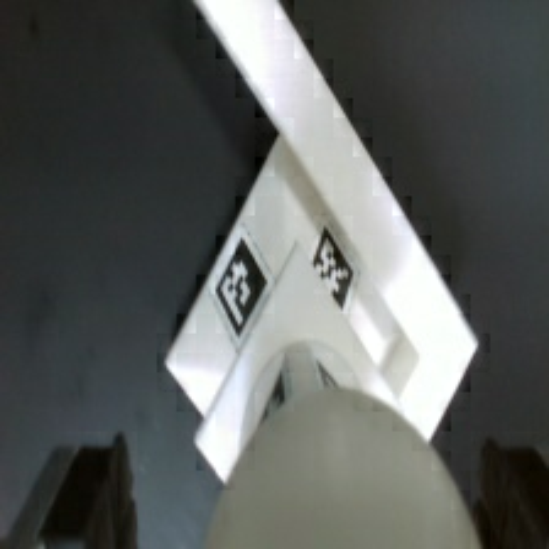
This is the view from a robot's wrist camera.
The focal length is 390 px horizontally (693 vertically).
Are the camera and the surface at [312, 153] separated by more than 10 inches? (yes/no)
No.

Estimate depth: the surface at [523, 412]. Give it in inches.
8.8 inches.

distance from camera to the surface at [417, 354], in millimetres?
181 millimetres.

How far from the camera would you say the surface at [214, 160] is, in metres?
0.190 metres.

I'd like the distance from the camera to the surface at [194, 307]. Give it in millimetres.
189 millimetres.

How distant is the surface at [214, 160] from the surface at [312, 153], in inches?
2.1 inches.

